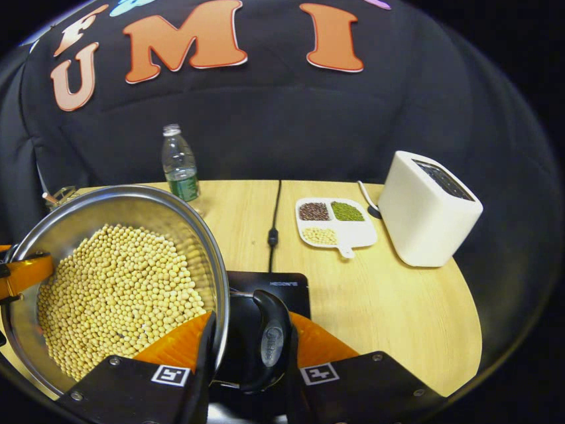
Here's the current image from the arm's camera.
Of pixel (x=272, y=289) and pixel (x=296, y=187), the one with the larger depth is pixel (x=296, y=187).
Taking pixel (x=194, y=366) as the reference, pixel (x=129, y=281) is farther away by 10.1 cm.
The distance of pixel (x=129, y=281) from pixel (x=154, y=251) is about 4.7 cm.
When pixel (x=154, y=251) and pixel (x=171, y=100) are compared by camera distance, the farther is pixel (x=171, y=100).
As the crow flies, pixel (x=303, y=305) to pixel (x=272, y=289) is 4.3 cm.
